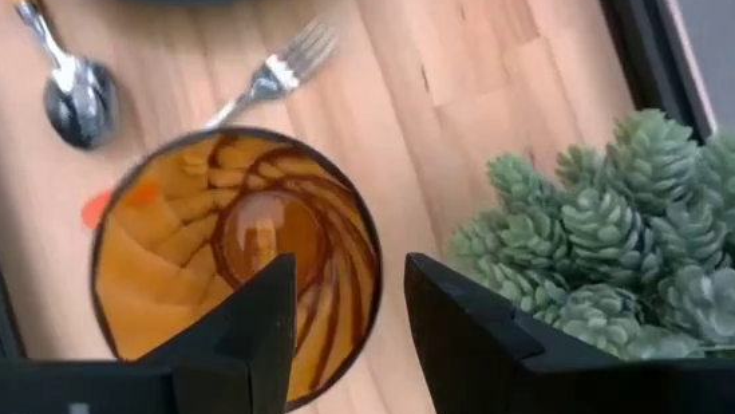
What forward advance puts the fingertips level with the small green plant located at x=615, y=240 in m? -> 0.022
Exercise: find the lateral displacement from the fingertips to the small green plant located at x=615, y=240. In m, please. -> right 0.080
